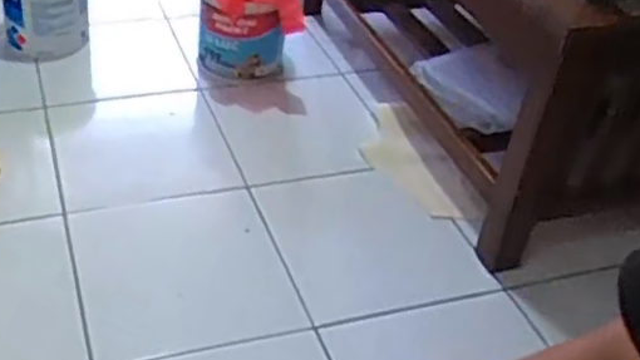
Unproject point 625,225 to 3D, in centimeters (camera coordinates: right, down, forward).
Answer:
(44.2, 6.3, 121.9)

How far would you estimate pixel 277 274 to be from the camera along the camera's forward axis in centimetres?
116.6

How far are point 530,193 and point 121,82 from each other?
3.443ft

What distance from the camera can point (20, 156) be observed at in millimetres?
1344

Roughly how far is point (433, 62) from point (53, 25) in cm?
70.6

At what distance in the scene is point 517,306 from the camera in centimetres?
115.2

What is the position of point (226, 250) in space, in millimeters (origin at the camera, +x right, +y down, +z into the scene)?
(-141, 105, 1173)

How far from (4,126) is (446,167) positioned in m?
0.77

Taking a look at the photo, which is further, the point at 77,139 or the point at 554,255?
the point at 77,139

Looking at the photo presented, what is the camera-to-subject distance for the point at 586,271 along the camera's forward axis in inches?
48.08

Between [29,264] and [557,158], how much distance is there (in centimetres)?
78.5

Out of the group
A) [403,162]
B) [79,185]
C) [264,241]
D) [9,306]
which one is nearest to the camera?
[9,306]

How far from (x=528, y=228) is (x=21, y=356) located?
2.467 ft

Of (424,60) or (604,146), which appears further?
(424,60)

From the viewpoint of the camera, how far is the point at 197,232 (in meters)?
1.18

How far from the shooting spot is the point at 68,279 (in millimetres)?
1099

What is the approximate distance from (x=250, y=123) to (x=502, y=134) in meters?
0.42

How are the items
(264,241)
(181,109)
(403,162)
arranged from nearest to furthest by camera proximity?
(264,241)
(403,162)
(181,109)

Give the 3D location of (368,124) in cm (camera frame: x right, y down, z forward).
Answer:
(8.4, -9.8, 139.8)

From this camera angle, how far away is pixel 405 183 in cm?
132.0

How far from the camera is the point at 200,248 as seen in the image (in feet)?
3.83

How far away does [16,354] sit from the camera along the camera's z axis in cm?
105.3
